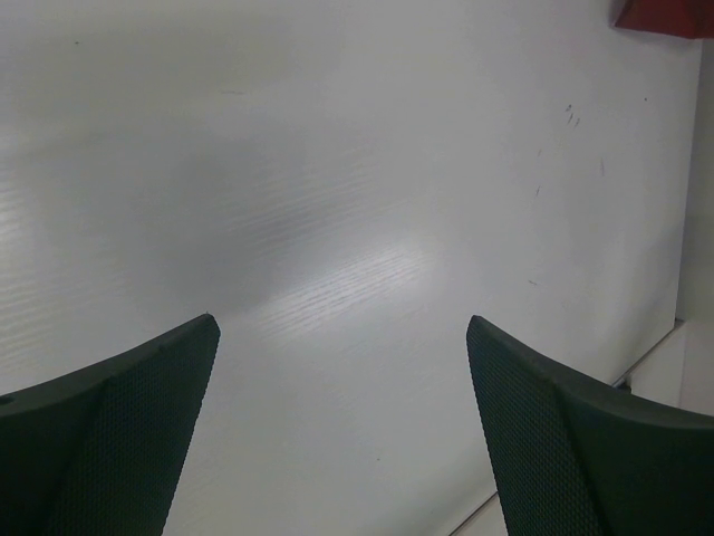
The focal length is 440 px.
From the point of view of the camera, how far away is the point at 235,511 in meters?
0.32

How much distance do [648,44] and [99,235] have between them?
1.906 feet

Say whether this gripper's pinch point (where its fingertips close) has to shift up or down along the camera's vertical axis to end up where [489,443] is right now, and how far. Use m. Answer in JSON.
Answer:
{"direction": "down", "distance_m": 0.031}

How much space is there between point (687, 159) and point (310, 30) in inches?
23.71

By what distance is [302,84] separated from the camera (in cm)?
27.2

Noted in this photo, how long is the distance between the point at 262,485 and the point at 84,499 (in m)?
0.28

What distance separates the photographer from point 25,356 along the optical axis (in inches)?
8.76

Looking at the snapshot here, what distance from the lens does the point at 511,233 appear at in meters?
0.42

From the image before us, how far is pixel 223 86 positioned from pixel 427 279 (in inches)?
8.51

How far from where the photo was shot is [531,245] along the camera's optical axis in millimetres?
447

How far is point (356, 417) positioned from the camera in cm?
36.3

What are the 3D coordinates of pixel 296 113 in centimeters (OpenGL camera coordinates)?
(-3.8, 10.0, -27.4)

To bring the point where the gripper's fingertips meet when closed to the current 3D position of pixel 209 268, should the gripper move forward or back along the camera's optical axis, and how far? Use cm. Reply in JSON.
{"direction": "forward", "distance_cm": 11.6}

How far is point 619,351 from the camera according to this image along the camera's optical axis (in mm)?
626

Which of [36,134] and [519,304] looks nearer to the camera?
[36,134]

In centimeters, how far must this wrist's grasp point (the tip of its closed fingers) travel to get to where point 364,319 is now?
19.6

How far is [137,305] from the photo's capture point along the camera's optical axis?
247 millimetres

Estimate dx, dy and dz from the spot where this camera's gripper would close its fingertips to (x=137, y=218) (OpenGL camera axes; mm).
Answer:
(-113, 46, -88)

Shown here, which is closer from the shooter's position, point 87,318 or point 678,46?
point 87,318

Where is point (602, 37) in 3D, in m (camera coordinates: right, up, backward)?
(0.248, 0.236, -0.436)

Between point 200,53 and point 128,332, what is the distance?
0.525ft

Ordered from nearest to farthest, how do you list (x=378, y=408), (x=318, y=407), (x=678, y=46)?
(x=318, y=407) < (x=378, y=408) < (x=678, y=46)

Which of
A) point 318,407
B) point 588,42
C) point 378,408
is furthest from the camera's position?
point 588,42

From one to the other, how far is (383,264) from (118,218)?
0.607ft

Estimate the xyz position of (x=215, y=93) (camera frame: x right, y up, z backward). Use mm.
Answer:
(-79, 101, -245)

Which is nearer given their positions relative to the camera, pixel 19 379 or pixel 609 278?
pixel 19 379

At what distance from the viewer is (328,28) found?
10.76 inches
